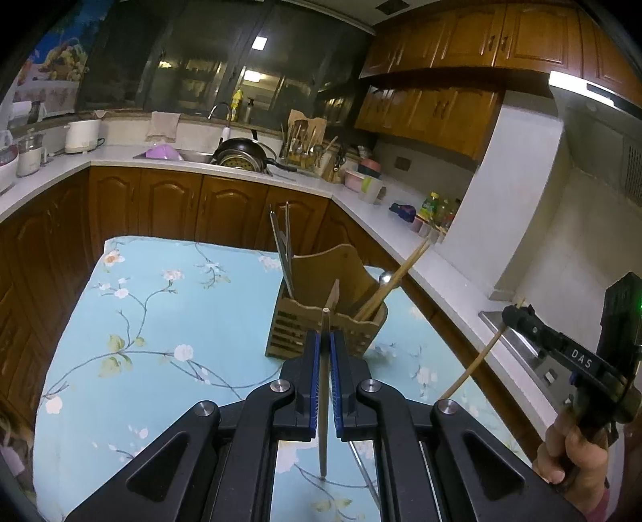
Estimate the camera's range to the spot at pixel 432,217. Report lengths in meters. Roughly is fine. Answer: The distance between the lens and the spot at pixel 432,217 is 1.29 m.
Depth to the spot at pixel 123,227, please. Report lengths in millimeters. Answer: The camera sees the spot at pixel 123,227 at a depth of 1013 mm.
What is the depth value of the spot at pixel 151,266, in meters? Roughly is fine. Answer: The range from the camera to the spot at pixel 151,266 is 0.42 m.
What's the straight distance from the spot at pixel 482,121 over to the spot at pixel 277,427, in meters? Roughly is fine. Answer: The distance from the spot at pixel 482,121 to the spot at pixel 277,427 is 1.20 m.
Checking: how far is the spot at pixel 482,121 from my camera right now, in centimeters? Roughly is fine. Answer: Relative to the camera, the spot at pixel 482,121 sits at a depth of 75 cm.
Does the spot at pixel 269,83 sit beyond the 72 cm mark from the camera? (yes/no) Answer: Yes
